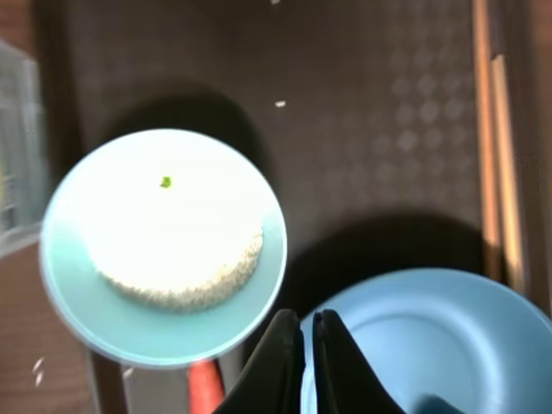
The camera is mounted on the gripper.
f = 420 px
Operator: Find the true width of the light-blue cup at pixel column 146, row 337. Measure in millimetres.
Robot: 122 mm.
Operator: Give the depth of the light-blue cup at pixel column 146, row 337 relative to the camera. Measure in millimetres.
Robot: 234 mm.
